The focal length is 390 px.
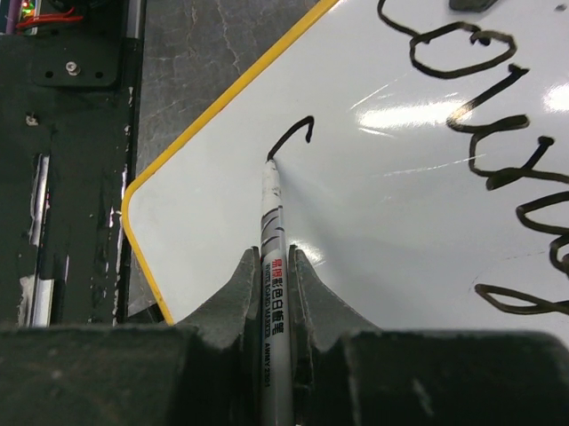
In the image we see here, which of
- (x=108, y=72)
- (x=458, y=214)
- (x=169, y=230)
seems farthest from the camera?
(x=108, y=72)

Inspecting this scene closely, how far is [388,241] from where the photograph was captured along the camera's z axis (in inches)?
6.64

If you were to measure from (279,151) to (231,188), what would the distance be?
0.04 m

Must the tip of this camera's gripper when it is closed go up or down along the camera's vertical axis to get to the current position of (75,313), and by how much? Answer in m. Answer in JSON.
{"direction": "down", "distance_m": 0.057}

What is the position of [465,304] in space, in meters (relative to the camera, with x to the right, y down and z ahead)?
(0.073, 0.037, 0.156)

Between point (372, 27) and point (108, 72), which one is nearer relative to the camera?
point (372, 27)

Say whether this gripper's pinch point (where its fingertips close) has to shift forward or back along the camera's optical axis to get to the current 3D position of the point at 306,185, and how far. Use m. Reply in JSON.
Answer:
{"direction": "forward", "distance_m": 0.035}

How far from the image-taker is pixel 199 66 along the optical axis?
0.33 metres

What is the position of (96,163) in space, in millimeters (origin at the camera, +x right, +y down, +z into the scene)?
(-150, -39, 305)

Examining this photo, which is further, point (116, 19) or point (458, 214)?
point (116, 19)

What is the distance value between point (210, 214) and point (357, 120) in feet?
0.32

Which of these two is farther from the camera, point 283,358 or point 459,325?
point 459,325

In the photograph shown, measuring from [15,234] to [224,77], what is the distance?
0.677 ft

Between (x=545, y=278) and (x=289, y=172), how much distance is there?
0.11 meters

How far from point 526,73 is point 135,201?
0.701 feet

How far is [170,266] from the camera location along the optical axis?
0.23 meters

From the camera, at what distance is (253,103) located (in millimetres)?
193

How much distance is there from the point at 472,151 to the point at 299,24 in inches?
3.77

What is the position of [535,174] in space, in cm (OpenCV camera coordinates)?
(9.1, -1.4, 13.8)

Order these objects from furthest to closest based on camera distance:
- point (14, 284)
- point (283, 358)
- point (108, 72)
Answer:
1. point (108, 72)
2. point (14, 284)
3. point (283, 358)

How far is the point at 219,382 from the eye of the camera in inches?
1.93

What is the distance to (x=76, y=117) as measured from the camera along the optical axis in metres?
0.31

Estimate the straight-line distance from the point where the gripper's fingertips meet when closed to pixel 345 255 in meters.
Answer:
0.04

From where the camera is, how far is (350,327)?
0.08 m

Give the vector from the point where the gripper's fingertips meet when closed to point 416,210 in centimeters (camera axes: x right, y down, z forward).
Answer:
(5.8, -1.8, 1.2)

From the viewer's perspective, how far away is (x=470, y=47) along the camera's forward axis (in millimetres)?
144

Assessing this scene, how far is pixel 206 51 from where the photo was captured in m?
0.34
